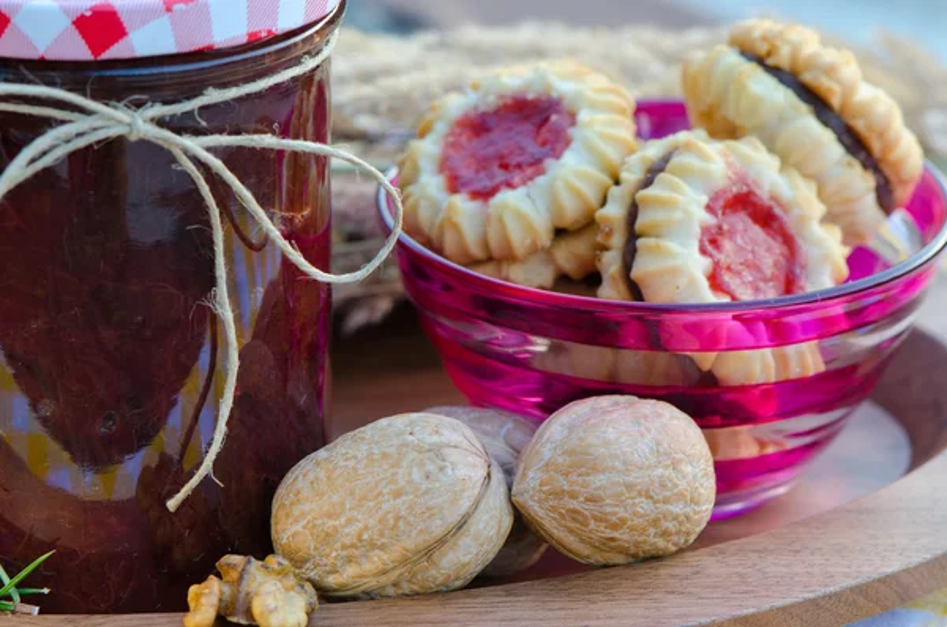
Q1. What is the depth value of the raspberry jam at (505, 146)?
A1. From the lens, the raspberry jam at (505, 146) is about 34.1 centimetres away.

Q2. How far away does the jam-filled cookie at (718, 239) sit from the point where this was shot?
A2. The jam-filled cookie at (718, 239) sits 32.5 centimetres from the camera.

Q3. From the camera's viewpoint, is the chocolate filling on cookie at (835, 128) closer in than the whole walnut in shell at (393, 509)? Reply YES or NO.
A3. NO

